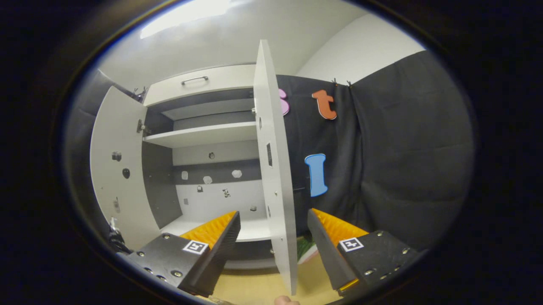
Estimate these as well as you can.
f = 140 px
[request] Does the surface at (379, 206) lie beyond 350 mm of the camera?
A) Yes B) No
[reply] A
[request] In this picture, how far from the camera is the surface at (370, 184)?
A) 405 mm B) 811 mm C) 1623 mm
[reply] B
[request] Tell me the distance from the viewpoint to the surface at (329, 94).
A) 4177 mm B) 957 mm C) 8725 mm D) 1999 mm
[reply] B
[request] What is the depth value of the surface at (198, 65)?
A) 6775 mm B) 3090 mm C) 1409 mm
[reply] C
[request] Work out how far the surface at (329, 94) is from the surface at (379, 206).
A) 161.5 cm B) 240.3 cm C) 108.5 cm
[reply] C
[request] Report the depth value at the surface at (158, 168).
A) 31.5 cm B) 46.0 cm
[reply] B
